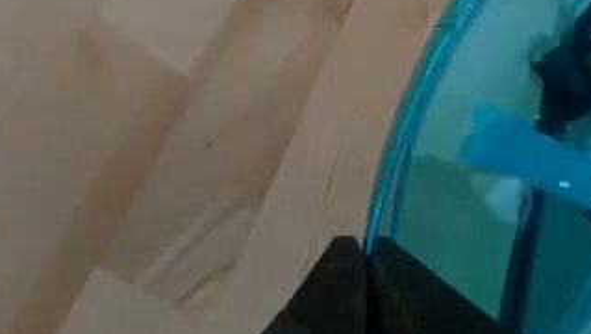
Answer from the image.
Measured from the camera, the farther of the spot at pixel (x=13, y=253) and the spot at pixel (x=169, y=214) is the spot at pixel (x=169, y=214).
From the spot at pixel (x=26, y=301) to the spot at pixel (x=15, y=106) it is 64 mm.
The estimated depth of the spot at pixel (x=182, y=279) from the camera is 222 mm.
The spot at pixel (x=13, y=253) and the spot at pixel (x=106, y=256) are 29 mm apart.
